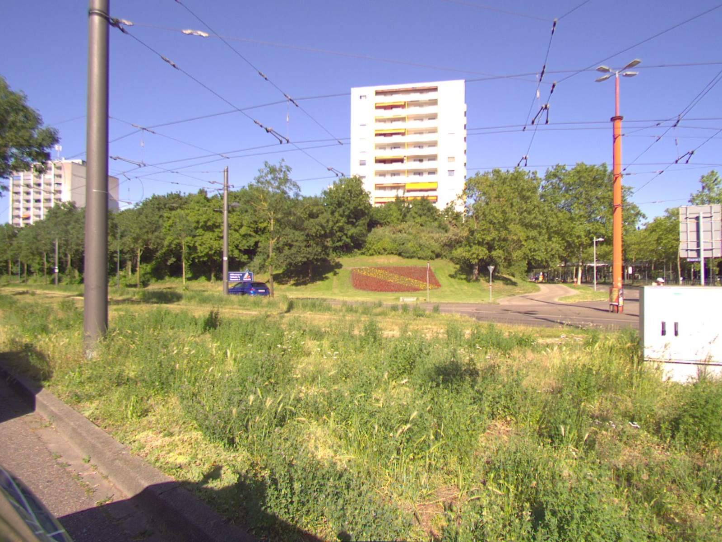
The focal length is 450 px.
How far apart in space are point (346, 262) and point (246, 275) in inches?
482

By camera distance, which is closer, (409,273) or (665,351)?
(665,351)

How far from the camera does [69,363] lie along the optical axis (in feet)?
22.1

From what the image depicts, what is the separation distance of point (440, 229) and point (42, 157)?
157 feet

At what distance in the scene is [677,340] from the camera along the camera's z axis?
6.31m

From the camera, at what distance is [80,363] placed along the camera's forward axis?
681cm

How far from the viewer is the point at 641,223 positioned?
76720 mm

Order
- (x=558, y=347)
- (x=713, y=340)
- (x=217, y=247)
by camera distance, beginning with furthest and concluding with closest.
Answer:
1. (x=217, y=247)
2. (x=558, y=347)
3. (x=713, y=340)

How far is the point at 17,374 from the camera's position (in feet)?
21.2

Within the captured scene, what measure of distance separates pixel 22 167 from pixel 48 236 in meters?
52.6

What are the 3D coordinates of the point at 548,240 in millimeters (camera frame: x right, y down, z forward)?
(30150, -4703, 71172)

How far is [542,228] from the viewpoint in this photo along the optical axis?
66612 mm

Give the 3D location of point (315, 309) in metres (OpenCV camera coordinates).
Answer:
(-1.97, 1.62, 19.46)

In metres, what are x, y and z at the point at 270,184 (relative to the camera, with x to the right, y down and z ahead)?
(-5.08, -4.77, 25.65)

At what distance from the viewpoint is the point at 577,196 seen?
67916mm

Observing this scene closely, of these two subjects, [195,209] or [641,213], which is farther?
[641,213]

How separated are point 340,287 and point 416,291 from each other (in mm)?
8092

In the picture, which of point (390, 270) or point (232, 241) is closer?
point (390, 270)

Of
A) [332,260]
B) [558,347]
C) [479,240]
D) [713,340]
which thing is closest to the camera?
[713,340]

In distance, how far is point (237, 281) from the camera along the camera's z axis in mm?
45872

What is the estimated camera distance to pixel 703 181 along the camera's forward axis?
52743 mm

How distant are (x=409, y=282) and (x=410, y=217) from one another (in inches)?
806

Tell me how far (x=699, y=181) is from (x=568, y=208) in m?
25.1
